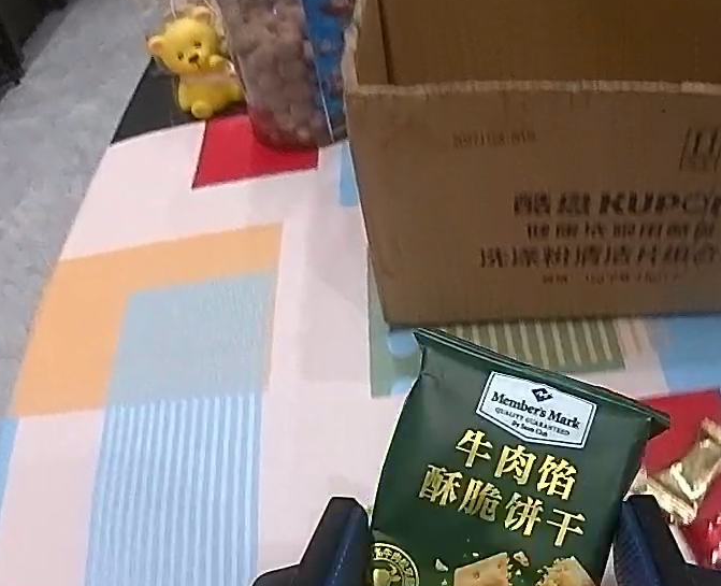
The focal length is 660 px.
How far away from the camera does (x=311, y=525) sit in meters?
0.30

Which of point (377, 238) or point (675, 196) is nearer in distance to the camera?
point (675, 196)

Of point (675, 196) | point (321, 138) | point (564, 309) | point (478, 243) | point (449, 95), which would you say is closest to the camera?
point (449, 95)

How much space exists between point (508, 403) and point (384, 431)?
0.705 feet

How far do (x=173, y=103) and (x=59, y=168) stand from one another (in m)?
0.85

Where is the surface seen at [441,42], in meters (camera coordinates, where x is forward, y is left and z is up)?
(0.367, -0.042, 0.147)

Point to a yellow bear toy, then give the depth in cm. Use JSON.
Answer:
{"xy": [198, 59], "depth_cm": 48.9}

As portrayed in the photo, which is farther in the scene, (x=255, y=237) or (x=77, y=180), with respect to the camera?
(x=77, y=180)

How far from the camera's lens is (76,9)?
6.055ft

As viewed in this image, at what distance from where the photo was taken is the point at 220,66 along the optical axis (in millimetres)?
502

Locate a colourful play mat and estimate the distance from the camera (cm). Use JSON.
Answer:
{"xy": [153, 388], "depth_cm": 36.4}

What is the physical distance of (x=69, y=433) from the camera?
356mm

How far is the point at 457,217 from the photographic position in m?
0.29

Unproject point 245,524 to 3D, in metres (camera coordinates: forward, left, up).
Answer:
(0.304, 0.059, -0.109)

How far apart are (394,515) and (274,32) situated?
35.9 cm

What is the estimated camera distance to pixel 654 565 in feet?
0.27

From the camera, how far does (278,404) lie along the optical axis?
34.3 centimetres

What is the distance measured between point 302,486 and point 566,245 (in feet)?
0.56

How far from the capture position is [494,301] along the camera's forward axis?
33.0 centimetres
